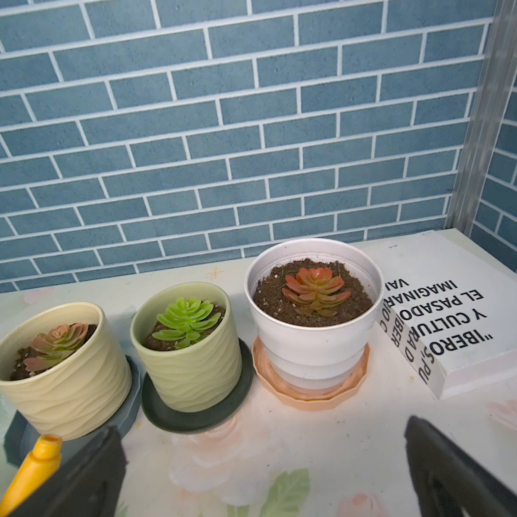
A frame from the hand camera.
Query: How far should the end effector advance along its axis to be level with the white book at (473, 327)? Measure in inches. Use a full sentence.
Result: Ignoring sideways offset, the white book at (473, 327) is ahead of the fingertips along the gripper's axis by 7.8 inches.
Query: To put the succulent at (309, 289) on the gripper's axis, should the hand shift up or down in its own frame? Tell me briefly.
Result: Move down.
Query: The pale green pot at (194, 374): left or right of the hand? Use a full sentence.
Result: The lateral correction needed for the pale green pot at (194, 374) is to the left.
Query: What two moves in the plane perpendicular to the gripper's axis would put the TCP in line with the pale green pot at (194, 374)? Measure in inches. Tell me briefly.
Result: It's 2.5 inches left and 4.9 inches down.
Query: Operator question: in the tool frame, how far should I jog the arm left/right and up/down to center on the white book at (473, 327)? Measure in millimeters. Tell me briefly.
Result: Move the gripper 235 millimeters right and 109 millimeters down.
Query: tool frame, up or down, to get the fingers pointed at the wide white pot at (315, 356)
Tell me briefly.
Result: Shift down.
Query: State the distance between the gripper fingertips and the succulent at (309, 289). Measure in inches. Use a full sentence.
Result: From the fingertips, the distance to the succulent at (309, 289) comes to 8.2 inches.
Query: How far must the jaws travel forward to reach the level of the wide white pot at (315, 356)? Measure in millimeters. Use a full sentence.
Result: Only counting the approach direction, the wide white pot at (315, 356) is forward of the fingertip plane by 135 millimeters.
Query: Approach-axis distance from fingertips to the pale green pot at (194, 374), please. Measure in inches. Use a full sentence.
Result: The along-axis distance from the fingertips to the pale green pot at (194, 374) works out to 5.8 inches.
